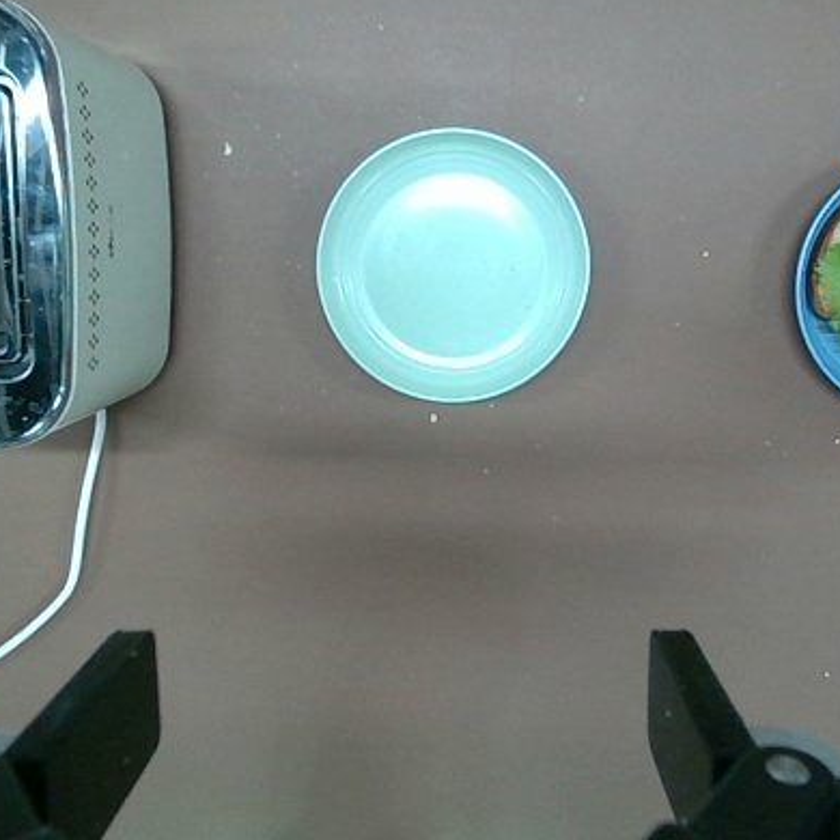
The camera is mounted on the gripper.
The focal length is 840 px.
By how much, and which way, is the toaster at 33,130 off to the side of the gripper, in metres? left 0.218
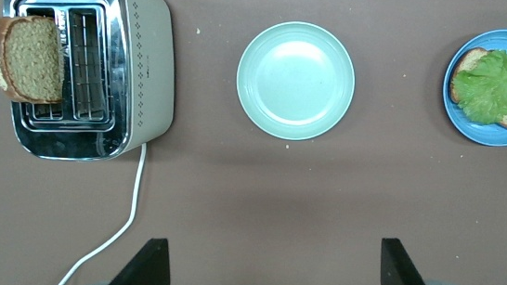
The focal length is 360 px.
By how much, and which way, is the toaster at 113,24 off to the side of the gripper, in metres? left 0.221
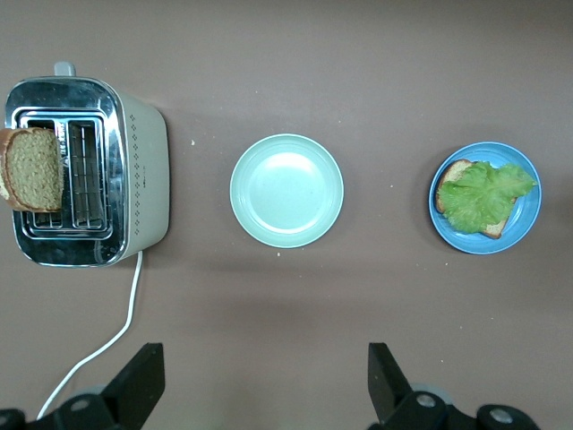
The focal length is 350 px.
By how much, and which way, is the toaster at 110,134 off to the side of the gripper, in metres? left 0.220
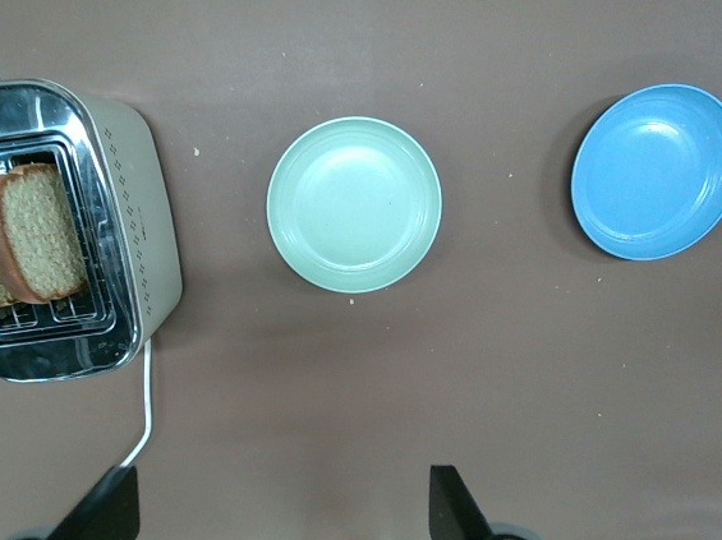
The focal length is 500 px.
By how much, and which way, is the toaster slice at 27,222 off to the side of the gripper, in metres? left 0.212
